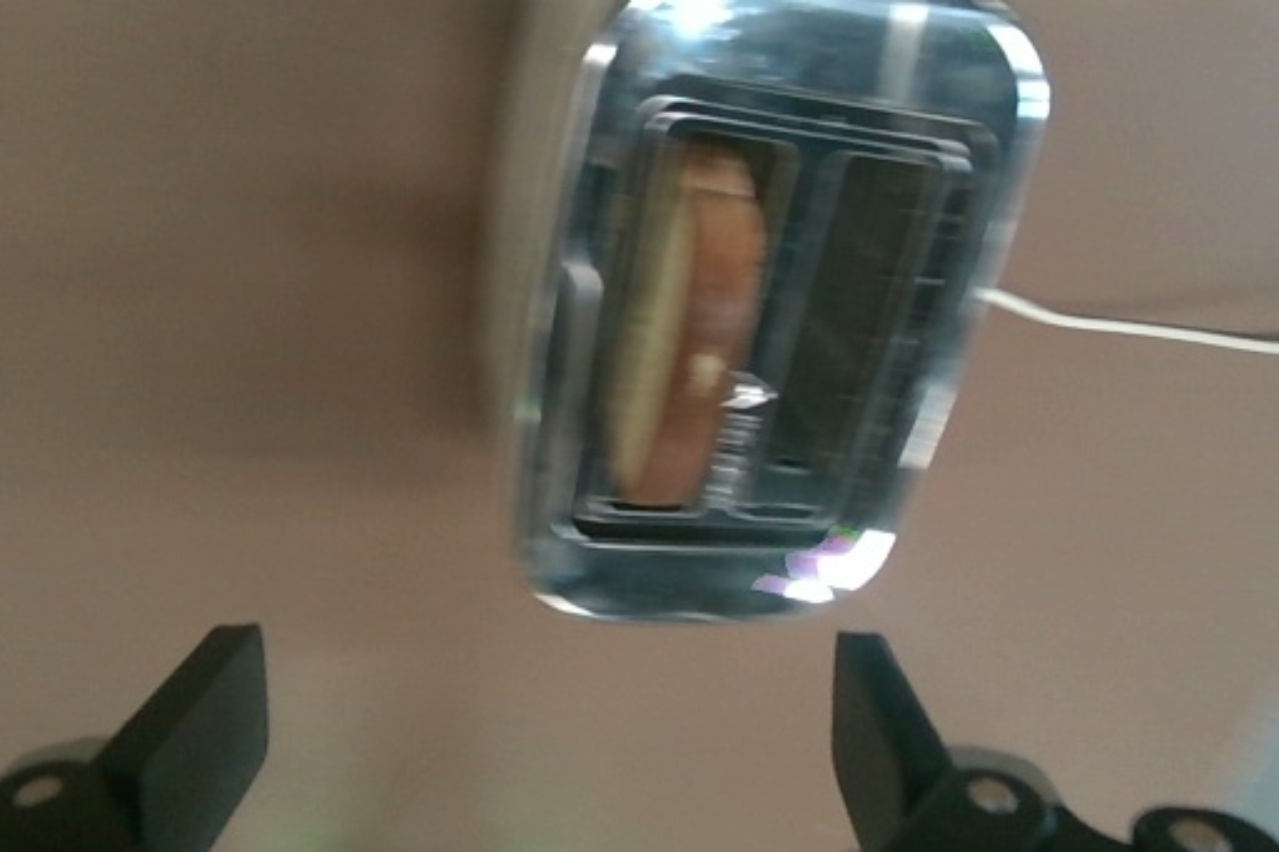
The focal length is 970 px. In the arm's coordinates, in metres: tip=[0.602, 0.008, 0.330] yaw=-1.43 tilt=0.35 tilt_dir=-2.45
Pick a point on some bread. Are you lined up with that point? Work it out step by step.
Bread: at (684, 327)
Spot straight below the gripper: (462, 158)
Gap right in the picture ≈ 0.052 m
Gap up in the picture ≈ 0.004 m
Picture right, in the arm's axes = (cos(yaw), sin(yaw)) = (cos(-1.43), sin(-1.43)) = (0.140, -0.990)
Picture up, in the arm's axes = (-sin(yaw), cos(yaw)) = (0.990, 0.140)
Move = gap right × picture right + gap up × picture up = 0.052 × (0.140, -0.990) + 0.004 × (0.990, 0.140) = (0.011, -0.051) m
New position = tip + move = (0.602, 0.008) + (0.011, -0.051) = (0.613, -0.043) m
Distance to move = √(0.011² + (-0.051)²) = 0.052 m
Lined up (within 0.02 m)? 0.052 ≥ 0.02, so no
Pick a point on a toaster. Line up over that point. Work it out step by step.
Toaster: at (781, 275)
Spot straight below the gripper: (462, 158)
Gap right in the picture ≈ 0.095 m
Gap up in the picture ≈ 0.001 m
Picture right, in the arm's axes = (cos(yaw), sin(yaw)) = (cos(-1.43), sin(-1.43)) = (0.140, -0.990)
Picture up, in the arm's axes = (-sin(yaw), cos(yaw)) = (0.990, 0.140)
Move = gap right × picture right + gap up × picture up = 0.095 × (0.140, -0.990) + 0.001 × (0.990, 0.140) = (0.014, -0.094) m
New position = tip + move = (0.602, 0.008) + (0.014, -0.094) = (0.616, -0.086) m
Distance to move = √(0.014² + (-0.094)²) = 0.095 m
Lined up before the move (within 0.02 m)? 0.095 ≥ 0.02, so no
